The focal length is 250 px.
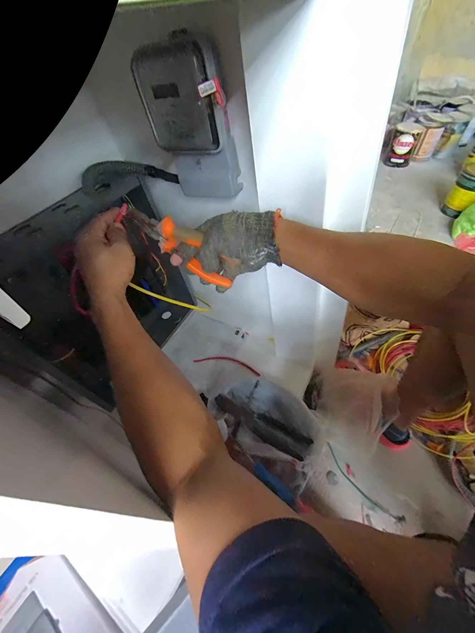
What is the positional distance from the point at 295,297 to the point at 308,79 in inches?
13.82

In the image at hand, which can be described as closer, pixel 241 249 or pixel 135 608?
pixel 241 249

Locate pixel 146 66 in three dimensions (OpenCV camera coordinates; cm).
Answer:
(-12.0, -32.9, 33.2)

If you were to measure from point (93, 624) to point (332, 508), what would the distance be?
0.492m

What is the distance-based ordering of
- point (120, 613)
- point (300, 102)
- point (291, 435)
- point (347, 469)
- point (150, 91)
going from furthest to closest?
1. point (347, 469)
2. point (291, 435)
3. point (120, 613)
4. point (150, 91)
5. point (300, 102)

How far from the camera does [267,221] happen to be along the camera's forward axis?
0.312 metres

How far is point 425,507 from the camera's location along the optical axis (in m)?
0.596

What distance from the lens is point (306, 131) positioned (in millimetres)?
325

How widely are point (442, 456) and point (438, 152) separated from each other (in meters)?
1.945

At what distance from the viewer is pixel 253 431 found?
589 mm

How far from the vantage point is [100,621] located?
1.265 feet

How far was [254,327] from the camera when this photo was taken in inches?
31.06

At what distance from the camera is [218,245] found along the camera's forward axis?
314 millimetres

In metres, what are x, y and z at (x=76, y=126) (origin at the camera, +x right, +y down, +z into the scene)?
(-0.300, -0.355, 0.471)

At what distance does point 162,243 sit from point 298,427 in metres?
0.491

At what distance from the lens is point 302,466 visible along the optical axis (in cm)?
53.1

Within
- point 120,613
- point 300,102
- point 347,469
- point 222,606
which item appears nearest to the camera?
point 222,606

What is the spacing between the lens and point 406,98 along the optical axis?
1820mm

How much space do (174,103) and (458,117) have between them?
2.176 meters

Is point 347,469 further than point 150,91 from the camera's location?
Yes

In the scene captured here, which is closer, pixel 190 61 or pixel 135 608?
pixel 190 61

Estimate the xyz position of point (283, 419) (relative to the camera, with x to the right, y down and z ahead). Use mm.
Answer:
(108, 245, 600)

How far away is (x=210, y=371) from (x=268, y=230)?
1.611 feet
